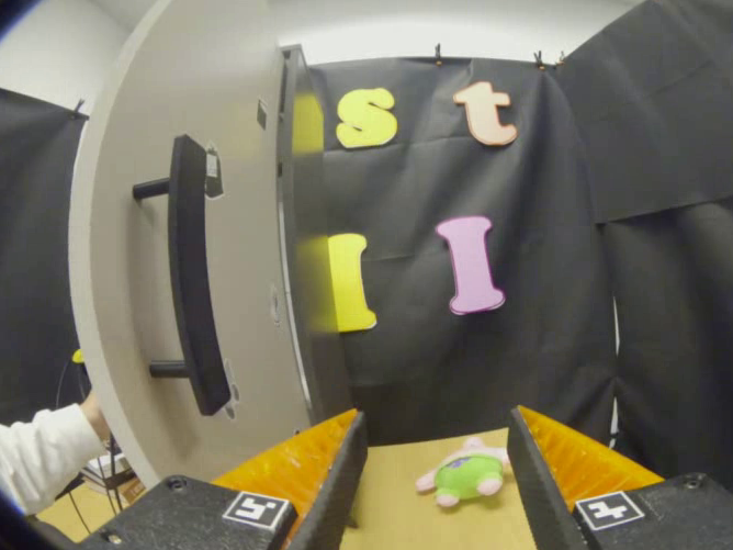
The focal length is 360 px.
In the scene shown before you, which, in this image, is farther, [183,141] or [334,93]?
[334,93]

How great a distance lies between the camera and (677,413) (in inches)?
23.09

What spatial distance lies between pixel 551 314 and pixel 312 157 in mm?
776

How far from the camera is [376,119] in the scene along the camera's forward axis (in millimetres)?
982

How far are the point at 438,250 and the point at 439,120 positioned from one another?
0.469 m

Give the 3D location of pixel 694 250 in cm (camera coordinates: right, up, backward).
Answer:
(74.3, 6.8, -54.8)

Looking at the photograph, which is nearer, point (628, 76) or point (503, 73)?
point (628, 76)

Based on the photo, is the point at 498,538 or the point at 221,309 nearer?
the point at 221,309

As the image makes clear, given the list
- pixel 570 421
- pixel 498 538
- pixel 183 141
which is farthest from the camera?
pixel 570 421

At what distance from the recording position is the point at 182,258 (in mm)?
141

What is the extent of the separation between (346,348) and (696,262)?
947mm

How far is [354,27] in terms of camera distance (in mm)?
1074

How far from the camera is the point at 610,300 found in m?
0.850

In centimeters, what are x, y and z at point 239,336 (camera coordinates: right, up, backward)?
(-10.8, -5.7, -27.9)

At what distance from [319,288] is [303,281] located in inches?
5.45

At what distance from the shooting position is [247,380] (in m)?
0.272

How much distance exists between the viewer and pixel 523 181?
2.975ft

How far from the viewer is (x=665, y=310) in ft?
2.148

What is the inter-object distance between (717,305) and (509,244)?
0.591m

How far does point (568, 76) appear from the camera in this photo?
0.842m

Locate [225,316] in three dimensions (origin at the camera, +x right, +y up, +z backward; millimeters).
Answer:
(-111, -36, -258)

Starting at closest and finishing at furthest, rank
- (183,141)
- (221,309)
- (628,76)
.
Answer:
(183,141), (221,309), (628,76)

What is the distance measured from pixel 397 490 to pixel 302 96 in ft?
3.080
